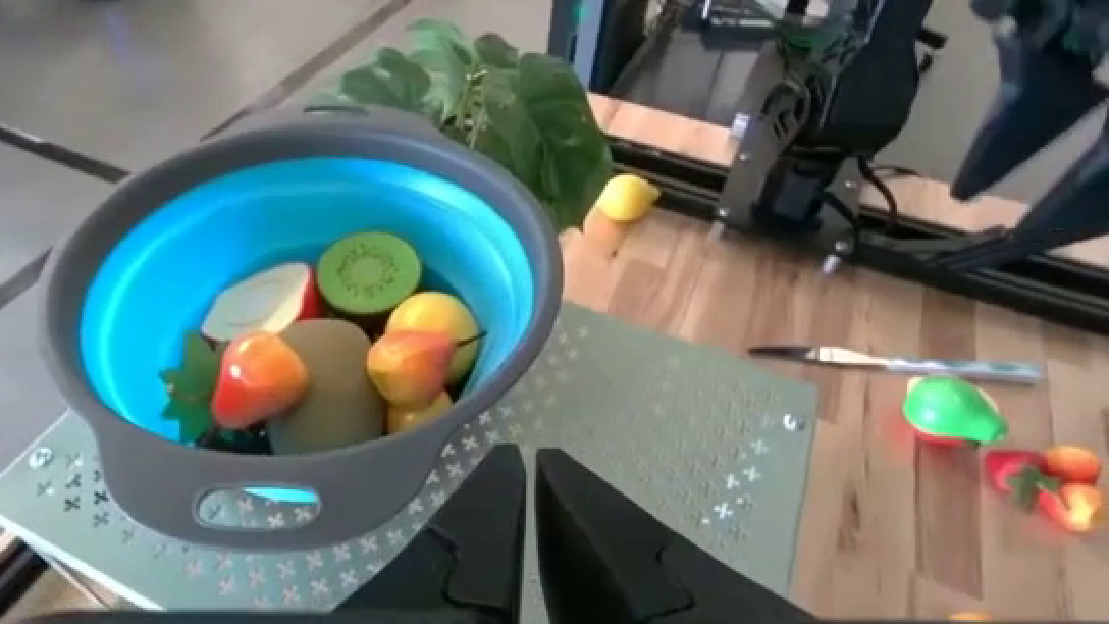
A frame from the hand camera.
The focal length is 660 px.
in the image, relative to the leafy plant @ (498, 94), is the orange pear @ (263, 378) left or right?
Left.

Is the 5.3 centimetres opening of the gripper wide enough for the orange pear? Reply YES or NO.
YES.

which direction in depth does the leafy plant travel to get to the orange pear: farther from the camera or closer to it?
Closer.

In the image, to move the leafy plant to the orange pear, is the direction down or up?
Down.

